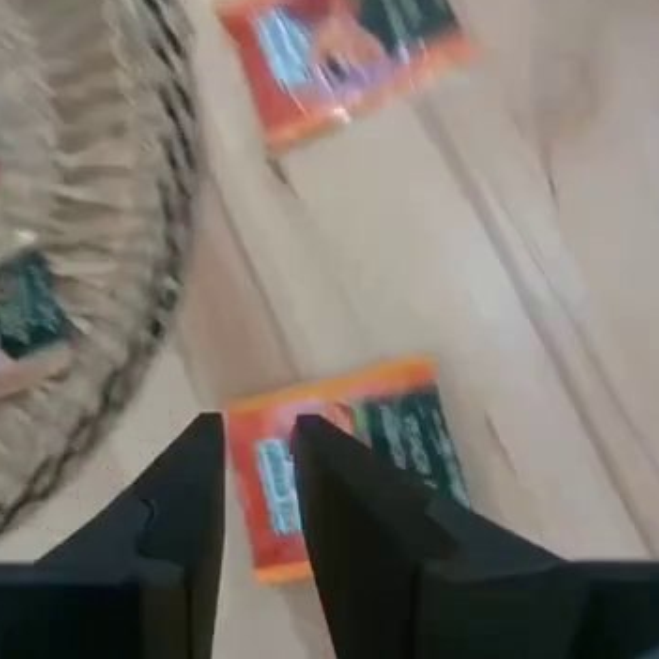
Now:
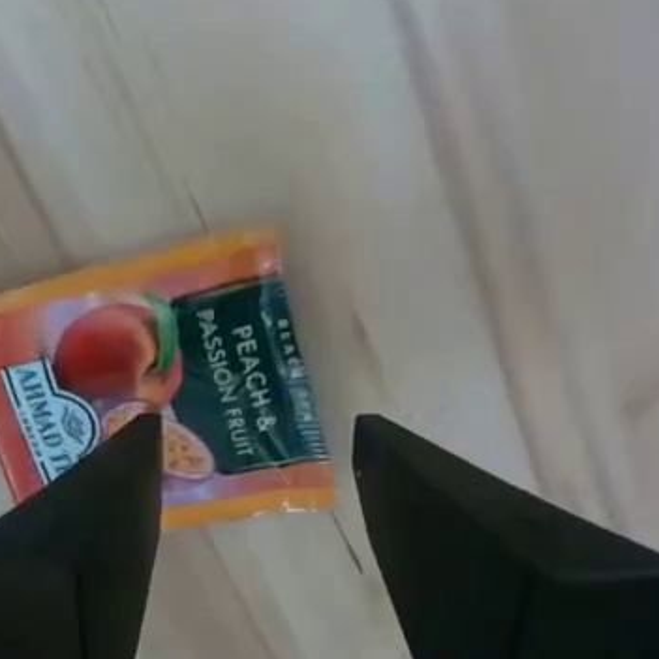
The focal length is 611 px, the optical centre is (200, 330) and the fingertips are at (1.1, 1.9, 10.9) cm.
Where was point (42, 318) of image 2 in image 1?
[282, 410]
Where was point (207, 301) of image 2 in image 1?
[386, 400]
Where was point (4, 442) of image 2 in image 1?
[249, 491]
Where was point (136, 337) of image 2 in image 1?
[341, 421]
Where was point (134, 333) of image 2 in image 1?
[339, 419]
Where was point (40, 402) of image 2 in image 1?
[277, 464]
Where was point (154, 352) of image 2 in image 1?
[352, 432]
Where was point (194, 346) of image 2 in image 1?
[377, 430]
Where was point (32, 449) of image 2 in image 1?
[267, 496]
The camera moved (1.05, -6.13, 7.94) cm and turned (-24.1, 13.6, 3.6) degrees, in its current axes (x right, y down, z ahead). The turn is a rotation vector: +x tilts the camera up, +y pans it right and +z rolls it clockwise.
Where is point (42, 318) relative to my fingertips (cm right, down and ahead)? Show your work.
Match in image 1: (282, 410)
Lens distortion: small
Without the rotation = (282, 410) rotated by (24.1, -13.6, -3.6) degrees = (131, 146)
Disparity in y = 146 - 318 = -172 px
Pixels from centre = 146 - 330 = -184 px
Depth = (focal length * move down - pixels from centre * move ahead) / disparity = (611 * (-6.13) - (-184) * 7.94) / (-172) = (-3745.43 - (-1460.96)) / (-172) = -2284.47 / (-172) = 13.3 cm
Right of the camera = (x - centre x) * depth / focal length = (42 - 200) * 13.3 / 611 = -3.4 cm
Down from the camera = (y - centre y) * depth / focal length = (318 - 330) * 13.3 / 611 = -0.3 cm
From the fingertips = (right, down, depth) - fingertips = (-3.4, -0.3, 13.3) - (1.1, 1.9, 10.9) = (-4.5, -2.2, 2.4) cm
Between the fingers? no
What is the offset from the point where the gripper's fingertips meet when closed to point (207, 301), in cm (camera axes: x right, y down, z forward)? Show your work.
Match in image 1: (386, 400)
Lens distortion: small
Without the rotation = (386, 400) rotated by (24.1, -13.6, -3.6) degrees = (234, 131)
Disparity in y = 131 - 301 = -170 px
Pixels from centre = 131 - 330 = -199 px
Depth = (focal length * move down - pixels from centre * move ahead) / disparity = (611 * (-6.13) - (-199) * 7.94) / (-170) = (-3745.43 - (-1580.06)) / (-170) = -2165.37 / (-170) = 12.7 cm
Right of the camera = (x - centre x) * depth / focal length = (207 - 200) * 12.7 / 611 = 0.1 cm
Down from the camera = (y - centre y) * depth / focal length = (301 - 330) * 12.7 / 611 = -0.6 cm
From the fingertips = (right, down, depth) - fingertips = (0.1, -0.6, 12.7) - (1.1, 1.9, 10.9) = (-1.0, -2.5, 1.8) cm
Between the fingers? no
